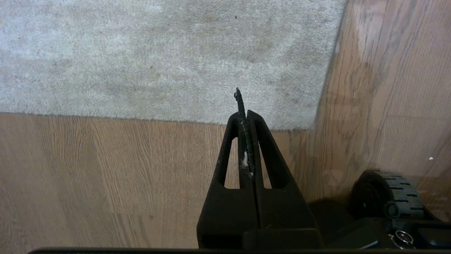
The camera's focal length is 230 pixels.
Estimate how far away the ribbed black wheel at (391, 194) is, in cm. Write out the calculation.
Real span ~ 13.7 cm
Edge pixels: (351, 194), (417, 195)
Apparent span = sqrt((417 - 351)**2 + (195 - 194)**2) = 66 px
Distance from the camera = focal length * real span / apparent span = 230 * 13.7 / 66 = 47.7 cm
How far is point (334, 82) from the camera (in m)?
0.448
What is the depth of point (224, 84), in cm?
44.3
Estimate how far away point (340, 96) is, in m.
0.459
